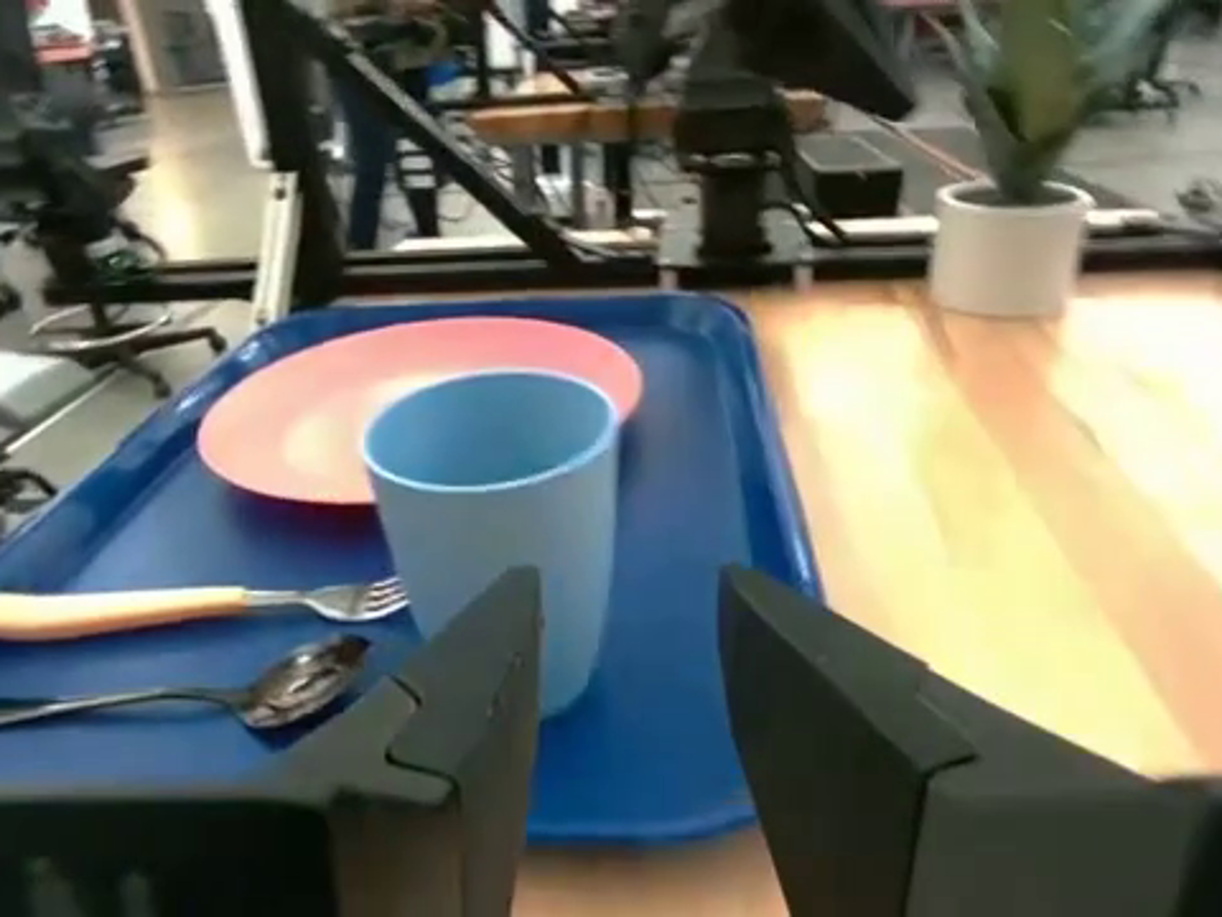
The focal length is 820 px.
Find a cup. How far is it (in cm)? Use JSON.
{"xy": [492, 449], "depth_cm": 29.3}
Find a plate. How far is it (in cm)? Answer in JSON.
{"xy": [281, 431], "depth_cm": 48.5}
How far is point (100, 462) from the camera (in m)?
0.441
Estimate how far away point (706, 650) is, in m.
0.309
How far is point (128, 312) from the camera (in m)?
0.823
